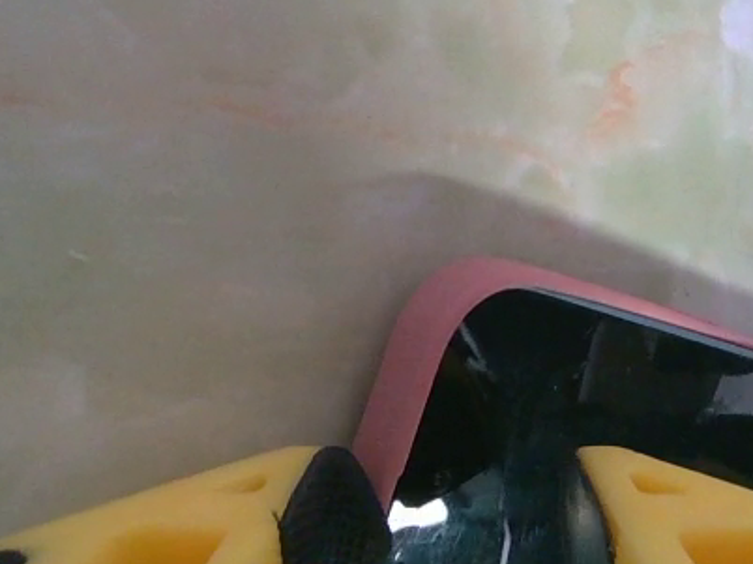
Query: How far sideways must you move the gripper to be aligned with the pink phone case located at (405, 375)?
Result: 0.6 cm left
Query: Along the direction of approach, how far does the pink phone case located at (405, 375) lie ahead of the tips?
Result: 0.6 cm
